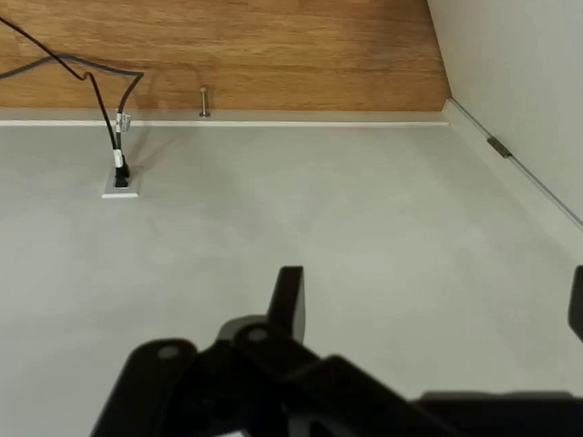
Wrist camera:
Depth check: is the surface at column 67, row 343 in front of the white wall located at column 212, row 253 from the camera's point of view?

Yes.

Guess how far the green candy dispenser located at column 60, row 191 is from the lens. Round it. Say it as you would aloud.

Green candy dispenser not found.

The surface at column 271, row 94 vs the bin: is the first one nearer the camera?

Not found.

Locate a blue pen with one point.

Not in view.

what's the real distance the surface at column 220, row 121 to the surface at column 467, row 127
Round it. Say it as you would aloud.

Sixty-five centimetres.

